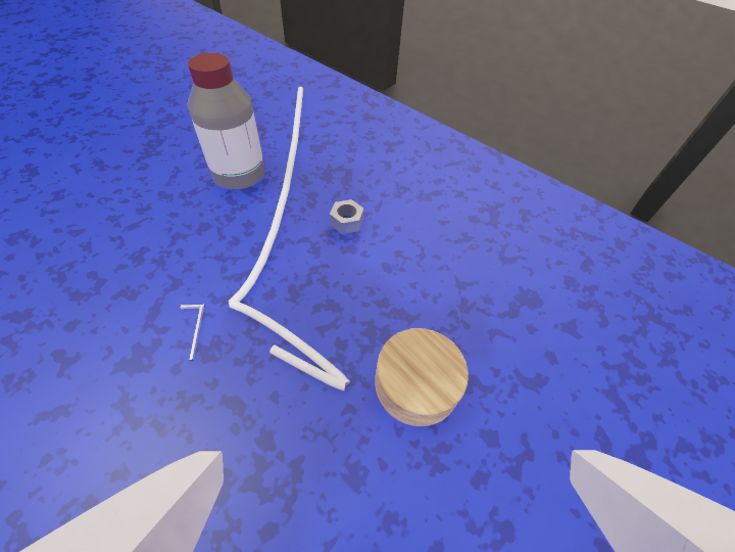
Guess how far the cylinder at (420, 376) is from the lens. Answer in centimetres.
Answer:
Roughly 22.9 centimetres from the viewpoint.
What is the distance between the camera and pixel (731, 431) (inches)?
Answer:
9.6 inches from the camera.
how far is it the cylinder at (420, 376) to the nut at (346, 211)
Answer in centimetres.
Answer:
That's roughly 16.7 centimetres.
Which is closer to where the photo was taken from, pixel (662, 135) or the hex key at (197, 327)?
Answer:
The hex key at (197, 327), it seems.
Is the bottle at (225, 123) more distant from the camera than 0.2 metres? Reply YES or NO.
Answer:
YES
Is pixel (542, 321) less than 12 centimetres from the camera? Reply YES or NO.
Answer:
NO
